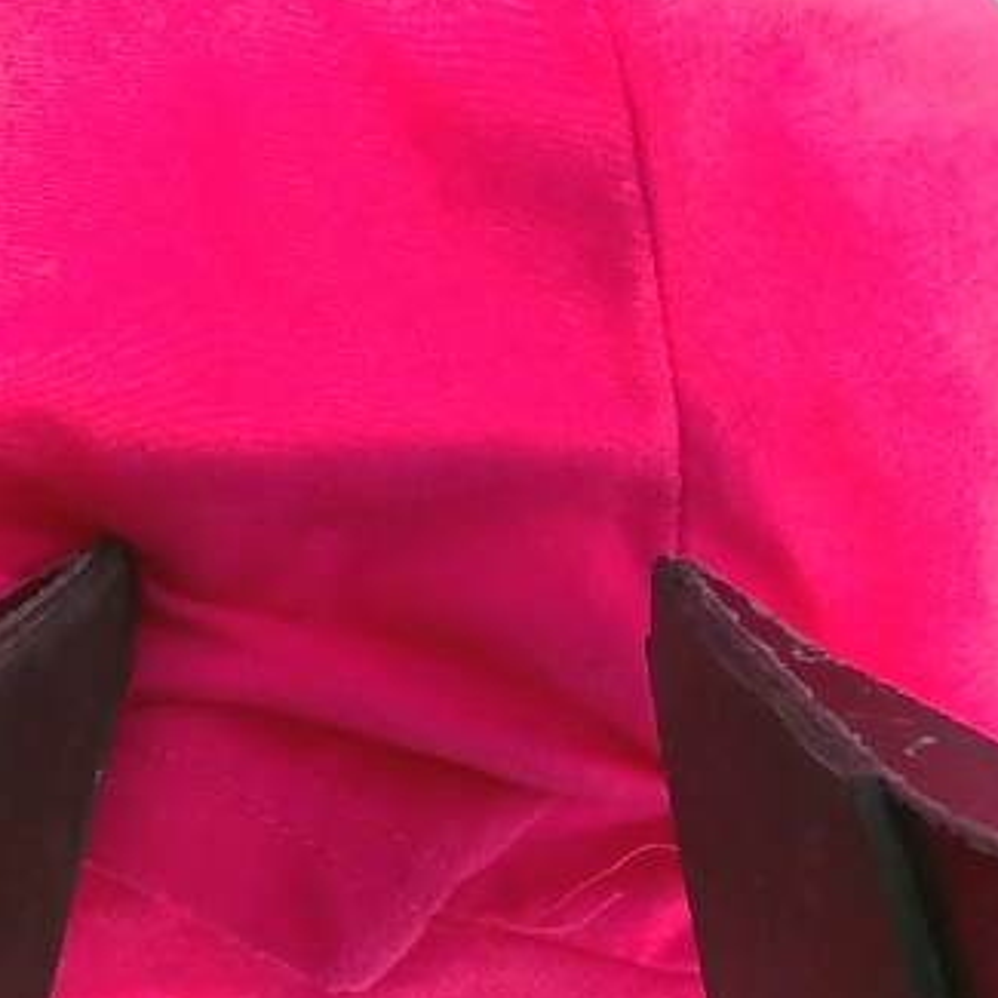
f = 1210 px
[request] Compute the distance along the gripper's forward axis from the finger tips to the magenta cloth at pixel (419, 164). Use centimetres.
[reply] 3.8 cm
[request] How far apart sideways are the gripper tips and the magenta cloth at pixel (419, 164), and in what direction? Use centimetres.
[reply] 0.4 cm to the right
